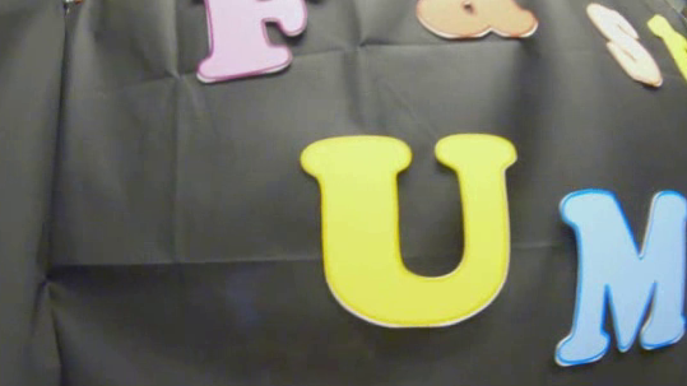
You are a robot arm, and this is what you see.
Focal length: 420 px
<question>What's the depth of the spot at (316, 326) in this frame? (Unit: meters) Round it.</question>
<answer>0.63 meters</answer>
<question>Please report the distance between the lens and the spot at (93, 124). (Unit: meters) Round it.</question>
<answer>0.72 meters</answer>
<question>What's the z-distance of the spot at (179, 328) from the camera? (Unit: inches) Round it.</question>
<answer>24 inches</answer>
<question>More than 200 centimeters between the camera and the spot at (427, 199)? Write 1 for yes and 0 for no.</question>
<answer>0</answer>
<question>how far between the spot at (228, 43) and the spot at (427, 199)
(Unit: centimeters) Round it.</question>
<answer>51 centimeters</answer>
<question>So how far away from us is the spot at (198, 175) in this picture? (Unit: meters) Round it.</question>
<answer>0.69 meters</answer>
